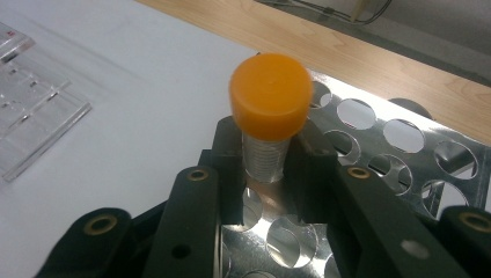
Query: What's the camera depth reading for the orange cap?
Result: ~0.054 m.
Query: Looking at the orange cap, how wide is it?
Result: ~0.017 m.
